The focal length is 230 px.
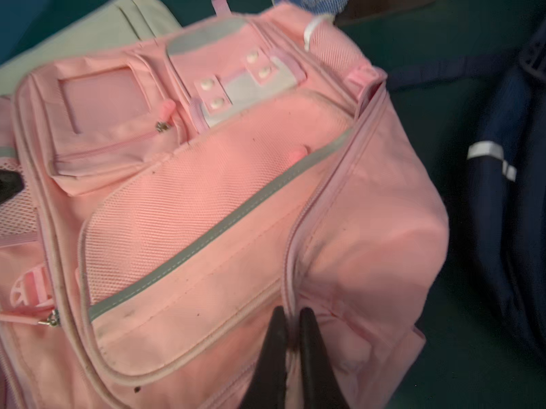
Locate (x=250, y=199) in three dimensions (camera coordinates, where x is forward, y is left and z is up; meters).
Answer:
(0.128, 0.012, 0.003)

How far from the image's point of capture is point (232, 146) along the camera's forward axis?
0.156 metres

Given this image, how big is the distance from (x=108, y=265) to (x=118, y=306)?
0.081ft

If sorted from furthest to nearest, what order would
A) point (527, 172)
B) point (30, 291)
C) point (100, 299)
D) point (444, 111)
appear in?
point (444, 111) > point (527, 172) > point (30, 291) > point (100, 299)

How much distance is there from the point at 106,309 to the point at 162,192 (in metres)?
0.063

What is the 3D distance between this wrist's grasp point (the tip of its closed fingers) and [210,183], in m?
0.088

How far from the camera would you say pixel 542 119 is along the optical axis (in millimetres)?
199

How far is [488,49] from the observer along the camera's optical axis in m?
0.288

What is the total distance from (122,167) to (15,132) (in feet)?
0.296

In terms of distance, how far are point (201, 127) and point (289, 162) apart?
0.260ft

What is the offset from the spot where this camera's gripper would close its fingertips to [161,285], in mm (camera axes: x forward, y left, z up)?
(23, 60, 11)

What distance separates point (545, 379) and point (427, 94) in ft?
0.952

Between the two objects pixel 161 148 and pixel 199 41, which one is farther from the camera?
pixel 199 41

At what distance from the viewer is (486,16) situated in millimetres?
304

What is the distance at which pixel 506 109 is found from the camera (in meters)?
0.211

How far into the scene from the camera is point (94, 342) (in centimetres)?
11.4

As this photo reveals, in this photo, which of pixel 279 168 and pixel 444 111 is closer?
pixel 279 168

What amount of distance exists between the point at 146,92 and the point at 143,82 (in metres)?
0.012

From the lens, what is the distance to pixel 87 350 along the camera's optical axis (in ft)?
0.378

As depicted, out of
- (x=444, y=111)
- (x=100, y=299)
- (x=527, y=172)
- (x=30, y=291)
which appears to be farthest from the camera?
(x=444, y=111)

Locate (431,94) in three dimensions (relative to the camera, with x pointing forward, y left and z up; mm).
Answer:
(287, -207, 133)

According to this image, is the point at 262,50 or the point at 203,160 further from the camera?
the point at 262,50

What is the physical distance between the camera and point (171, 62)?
221mm

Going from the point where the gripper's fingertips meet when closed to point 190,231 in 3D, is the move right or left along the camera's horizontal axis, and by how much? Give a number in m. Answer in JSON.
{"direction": "left", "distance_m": 0.050}

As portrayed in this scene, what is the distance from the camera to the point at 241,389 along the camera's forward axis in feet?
0.372

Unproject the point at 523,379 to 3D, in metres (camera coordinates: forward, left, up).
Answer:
(0.192, -0.216, -0.140)

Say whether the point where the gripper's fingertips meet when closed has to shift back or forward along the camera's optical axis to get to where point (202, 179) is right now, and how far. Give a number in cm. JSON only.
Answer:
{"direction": "forward", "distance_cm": 4.9}
